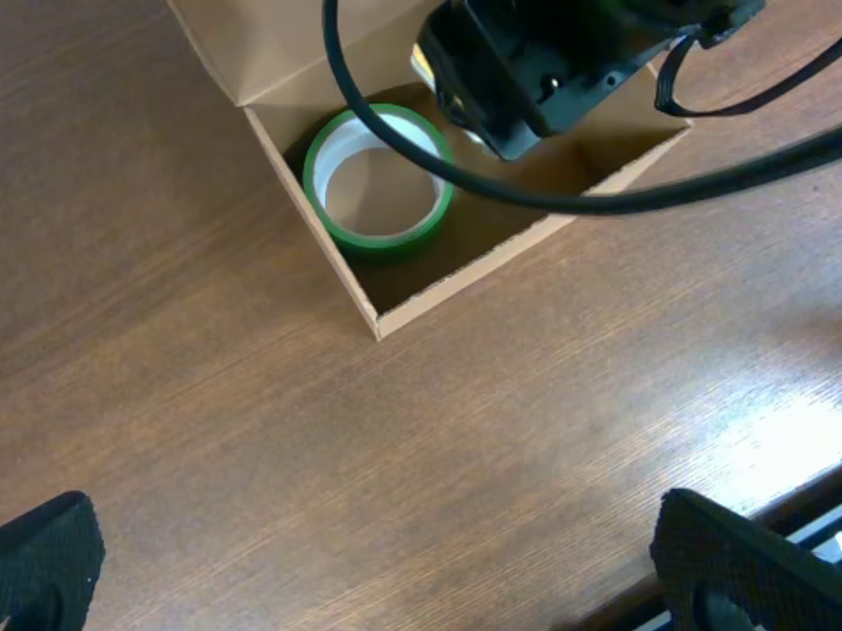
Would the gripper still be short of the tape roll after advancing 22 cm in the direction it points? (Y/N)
Y
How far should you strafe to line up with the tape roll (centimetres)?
2.5 cm to the left to line up with the tape roll.
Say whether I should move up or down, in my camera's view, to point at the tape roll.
Up.
